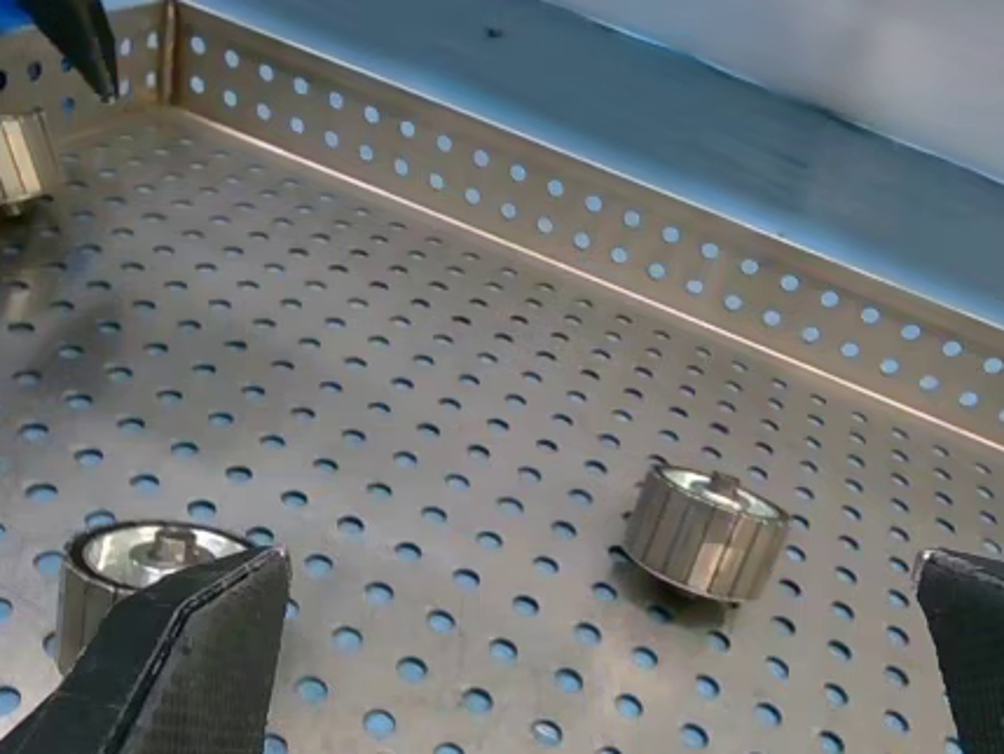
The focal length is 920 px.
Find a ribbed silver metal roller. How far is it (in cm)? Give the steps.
Position in the image: (703, 532)
Endpoints: (639, 502), (773, 563)
Size in pixels = √((773 - 639)² + (563 - 502)²) = 147 px
Physical size ≈ 3.4 cm
Distance from the camera = focal length × physical size / size in pixels = 920 × 3.4 / 147 = 21.3 cm
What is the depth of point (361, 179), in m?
0.359
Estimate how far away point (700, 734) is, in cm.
19.7
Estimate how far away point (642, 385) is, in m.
0.297
